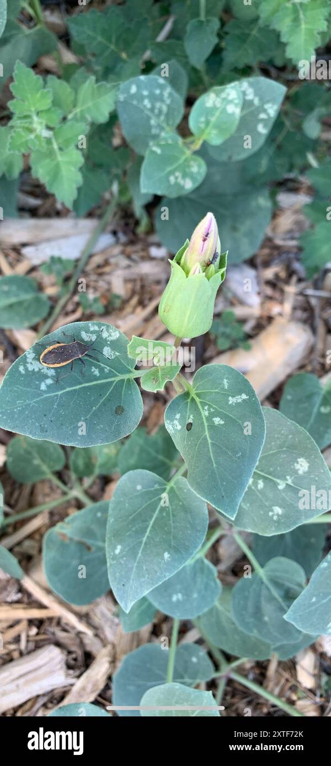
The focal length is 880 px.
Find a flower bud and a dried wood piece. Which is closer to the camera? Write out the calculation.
Flower bud: at (201, 244), depth ≈ 25.8 cm
Dried wood piece: at (271, 355), depth ≈ 41.3 cm
Comparison: 25.8 < 41.3
Answer: flower bud
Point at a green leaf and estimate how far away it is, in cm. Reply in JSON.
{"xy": [218, 433], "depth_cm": 28.1}
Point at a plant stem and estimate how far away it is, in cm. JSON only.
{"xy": [79, 267], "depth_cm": 42.6}
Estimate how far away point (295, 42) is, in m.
0.332
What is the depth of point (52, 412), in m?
0.280
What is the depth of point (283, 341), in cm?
41.7
